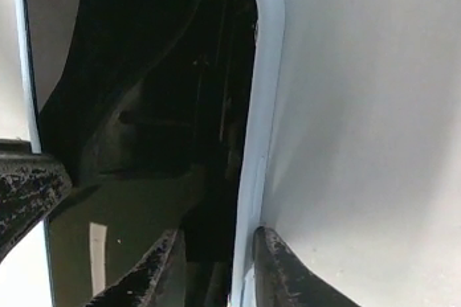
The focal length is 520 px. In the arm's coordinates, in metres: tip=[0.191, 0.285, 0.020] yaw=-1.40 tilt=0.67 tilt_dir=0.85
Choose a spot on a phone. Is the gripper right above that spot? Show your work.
Phone: at (141, 86)
Going straight down, the gripper lands at: (214, 231)
Gap right in the picture: about -0.020 m
Gap up in the picture: about 0.041 m
Picture right, in the arm's axes = (cos(yaw), sin(yaw)) = (cos(-1.40), sin(-1.40)) = (0.170, -0.985)
Picture up, in the arm's axes = (-sin(yaw), cos(yaw)) = (0.985, 0.170)
Move = gap right * picture right + gap up * picture up = -0.020 * (0.170, -0.985) + 0.041 * (0.985, 0.170) = (0.037, 0.027) m
New position = tip + move = (0.191, 0.285) + (0.037, 0.027) = (0.228, 0.312) m
Distance to move = sqrt(0.037^2 + 0.027^2) = 0.046 m
Lined up (within 0.02 m)? 0.046 >= 0.02, so no
